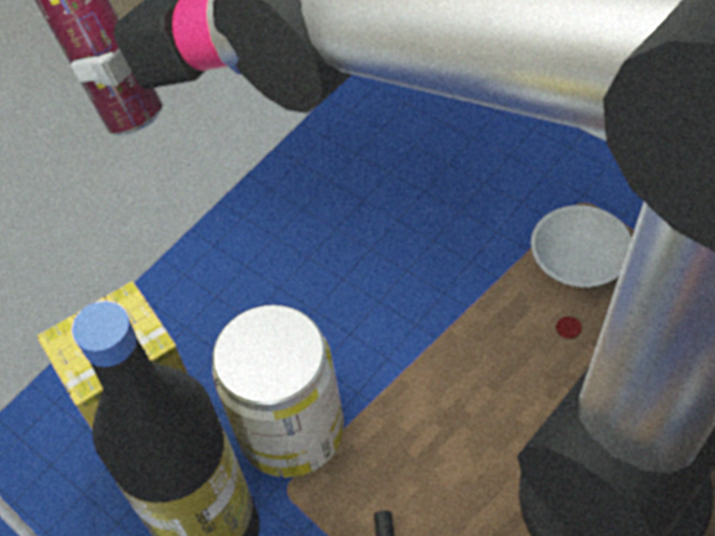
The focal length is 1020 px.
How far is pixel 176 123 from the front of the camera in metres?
2.203

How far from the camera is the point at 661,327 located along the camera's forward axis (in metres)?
0.492

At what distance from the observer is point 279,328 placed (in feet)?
2.365

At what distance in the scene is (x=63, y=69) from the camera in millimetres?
2327

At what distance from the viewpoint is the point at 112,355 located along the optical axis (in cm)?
52.3

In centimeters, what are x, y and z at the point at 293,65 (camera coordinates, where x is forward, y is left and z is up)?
(67.7, 4.3, 13.5)

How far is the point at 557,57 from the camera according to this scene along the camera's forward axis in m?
0.445

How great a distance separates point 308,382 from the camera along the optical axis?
0.695 metres

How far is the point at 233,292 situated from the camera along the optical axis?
0.893 metres

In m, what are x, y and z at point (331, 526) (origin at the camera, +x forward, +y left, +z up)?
(0.767, 0.020, -0.195)

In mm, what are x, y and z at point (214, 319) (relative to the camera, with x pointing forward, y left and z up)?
(878, 124, -45)

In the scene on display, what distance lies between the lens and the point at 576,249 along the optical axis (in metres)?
0.887
